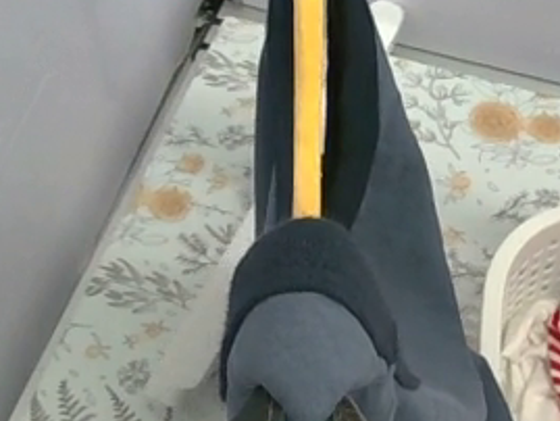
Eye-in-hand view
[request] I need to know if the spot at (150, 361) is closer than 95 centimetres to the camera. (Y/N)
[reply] Y.
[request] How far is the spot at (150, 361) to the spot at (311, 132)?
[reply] Around 39.6 centimetres.
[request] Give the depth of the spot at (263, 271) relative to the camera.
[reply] Around 14.6 centimetres.
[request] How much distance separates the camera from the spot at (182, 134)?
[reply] Around 63.9 centimetres.
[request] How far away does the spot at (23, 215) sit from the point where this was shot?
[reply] Around 52.4 centimetres.
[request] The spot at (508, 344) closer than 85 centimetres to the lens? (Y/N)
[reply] Y.
